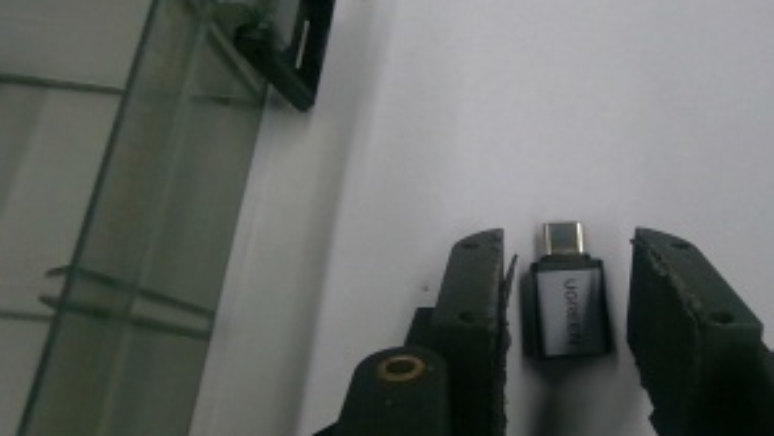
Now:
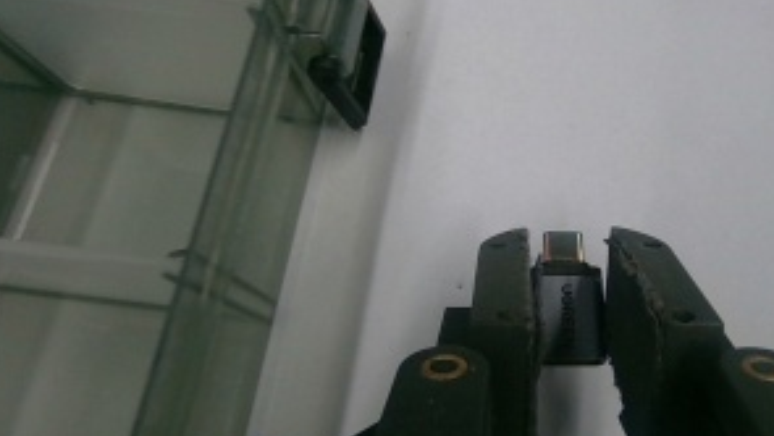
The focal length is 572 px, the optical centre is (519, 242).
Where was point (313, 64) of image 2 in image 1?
[239, 34]
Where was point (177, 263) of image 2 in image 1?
[56, 283]
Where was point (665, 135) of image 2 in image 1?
[656, 109]
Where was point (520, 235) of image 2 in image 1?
[495, 235]
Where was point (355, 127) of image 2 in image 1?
[301, 108]
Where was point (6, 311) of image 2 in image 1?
out of view
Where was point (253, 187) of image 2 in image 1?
[165, 184]
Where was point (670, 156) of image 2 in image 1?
[662, 133]
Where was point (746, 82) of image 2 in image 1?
[747, 47]
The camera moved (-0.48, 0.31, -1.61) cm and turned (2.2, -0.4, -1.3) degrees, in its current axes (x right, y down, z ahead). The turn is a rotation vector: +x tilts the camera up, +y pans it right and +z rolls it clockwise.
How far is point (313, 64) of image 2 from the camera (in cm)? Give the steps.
Same point in image 1: (239, 34)
Lens distortion: small
Without the rotation = (239, 34) rotated by (-2.2, 0.4, 1.3) degrees = (252, 53)
Shift in x = 252 − 313 = -61 px
Pixels from centre = 252 − 519 = -267 px
Depth = (focal length × move right − pixels from centre × move ahead) / shift = (572 × (-0.48) − (-267) × (-1.61)) / (-61) = (-274.56 − 429.87) / (-61) = -704.43 / (-61) = 11.5 cm
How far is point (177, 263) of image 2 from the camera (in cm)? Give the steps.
Same point in image 1: (56, 283)
Lens distortion: small
Without the rotation = (56, 283) rotated by (-2.2, 0.4, 1.3) degrees = (60, 294)
Shift in x = 60 − 177 = -117 px
Pixels from centre = 60 − 519 = -459 px
Depth = (focal length × move right − pixels from centre × move ahead) / shift = (572 × (-0.48) − (-459) × (-1.61)) / (-117) = (-274.56 − 738.99) / (-117) = -1013.55 / (-117) = 8.7 cm
